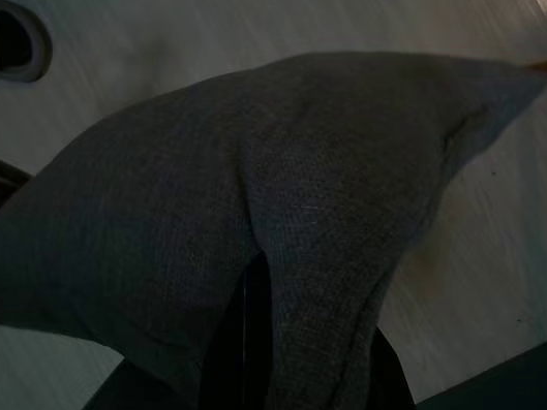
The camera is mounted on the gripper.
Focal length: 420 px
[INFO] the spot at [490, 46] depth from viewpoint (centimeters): 60.2
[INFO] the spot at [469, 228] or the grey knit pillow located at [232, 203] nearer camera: grey knit pillow located at [232, 203]
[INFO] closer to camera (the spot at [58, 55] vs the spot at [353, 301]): spot at [353, 301]
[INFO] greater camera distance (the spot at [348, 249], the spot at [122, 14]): spot at [122, 14]
